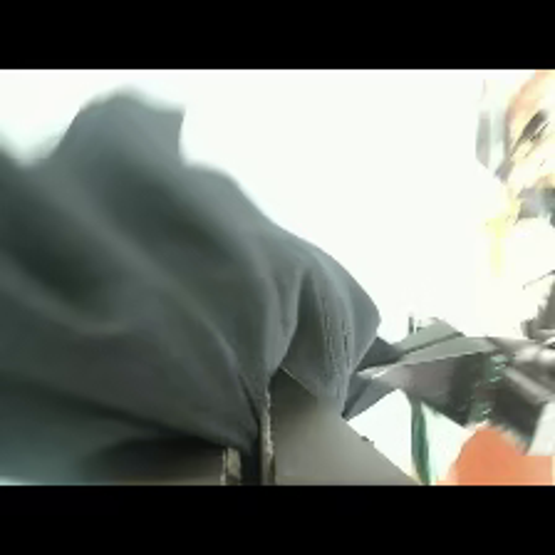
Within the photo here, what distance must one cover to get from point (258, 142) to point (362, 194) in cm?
24.7

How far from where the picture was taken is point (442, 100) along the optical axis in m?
1.003

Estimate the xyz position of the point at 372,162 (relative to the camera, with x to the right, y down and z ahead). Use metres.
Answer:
(0.142, -0.155, 0.740)

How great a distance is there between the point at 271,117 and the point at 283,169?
0.161ft

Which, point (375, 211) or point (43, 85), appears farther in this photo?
point (375, 211)

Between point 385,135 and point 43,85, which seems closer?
point 43,85

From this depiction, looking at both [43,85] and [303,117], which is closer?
[43,85]

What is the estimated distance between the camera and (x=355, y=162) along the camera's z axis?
0.690 meters

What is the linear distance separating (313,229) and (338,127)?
126 millimetres

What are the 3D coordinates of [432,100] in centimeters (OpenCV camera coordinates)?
(27.7, -29.9, 95.0)

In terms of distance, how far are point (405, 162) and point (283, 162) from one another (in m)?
0.366

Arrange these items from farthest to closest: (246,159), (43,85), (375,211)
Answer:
(375,211)
(246,159)
(43,85)

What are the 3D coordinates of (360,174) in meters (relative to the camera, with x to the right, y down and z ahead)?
(0.121, -0.133, 0.705)

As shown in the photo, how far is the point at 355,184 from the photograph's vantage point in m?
0.692

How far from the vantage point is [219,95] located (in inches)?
17.55

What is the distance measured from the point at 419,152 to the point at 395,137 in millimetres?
116

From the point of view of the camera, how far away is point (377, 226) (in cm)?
76.0

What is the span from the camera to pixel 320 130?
23.79 inches

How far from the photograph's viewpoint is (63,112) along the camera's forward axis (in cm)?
31.3

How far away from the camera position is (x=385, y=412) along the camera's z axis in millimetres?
839

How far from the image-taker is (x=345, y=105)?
0.657 m

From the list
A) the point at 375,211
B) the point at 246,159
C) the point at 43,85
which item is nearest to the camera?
the point at 43,85

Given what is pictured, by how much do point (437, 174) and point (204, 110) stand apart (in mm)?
667
